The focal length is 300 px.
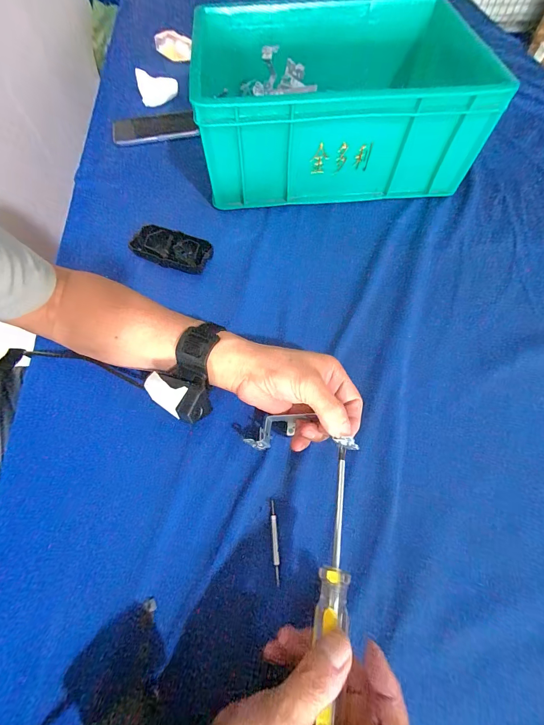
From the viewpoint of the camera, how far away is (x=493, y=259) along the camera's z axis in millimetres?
445

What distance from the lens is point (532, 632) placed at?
27.2 cm

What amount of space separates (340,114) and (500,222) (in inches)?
11.75

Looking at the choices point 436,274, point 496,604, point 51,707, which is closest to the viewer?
point 51,707

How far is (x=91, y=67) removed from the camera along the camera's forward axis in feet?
3.443

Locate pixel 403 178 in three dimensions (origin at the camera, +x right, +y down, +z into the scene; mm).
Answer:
(204, -286, 471)

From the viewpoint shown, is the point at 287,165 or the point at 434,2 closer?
the point at 287,165

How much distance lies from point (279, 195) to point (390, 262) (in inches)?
8.27

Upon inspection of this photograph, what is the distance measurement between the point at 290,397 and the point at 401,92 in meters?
0.391

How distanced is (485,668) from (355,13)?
88.6cm

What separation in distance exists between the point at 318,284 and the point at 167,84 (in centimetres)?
51.9

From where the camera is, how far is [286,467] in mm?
316

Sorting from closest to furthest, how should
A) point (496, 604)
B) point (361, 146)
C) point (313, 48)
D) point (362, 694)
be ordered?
point (362, 694) → point (496, 604) → point (361, 146) → point (313, 48)

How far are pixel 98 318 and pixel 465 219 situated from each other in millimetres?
535

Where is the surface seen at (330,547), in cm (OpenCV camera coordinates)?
(5.3, 16.8, 27.7)

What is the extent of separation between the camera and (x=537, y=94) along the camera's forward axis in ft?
2.068

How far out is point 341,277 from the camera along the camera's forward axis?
554mm

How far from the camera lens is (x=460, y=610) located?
294mm

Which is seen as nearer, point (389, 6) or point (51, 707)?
point (51, 707)

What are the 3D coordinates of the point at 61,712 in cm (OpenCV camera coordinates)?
(-16.3, 27.0, 23.5)

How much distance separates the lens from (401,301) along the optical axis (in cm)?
52.4

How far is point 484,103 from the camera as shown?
0.380 metres

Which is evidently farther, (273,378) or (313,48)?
(313,48)
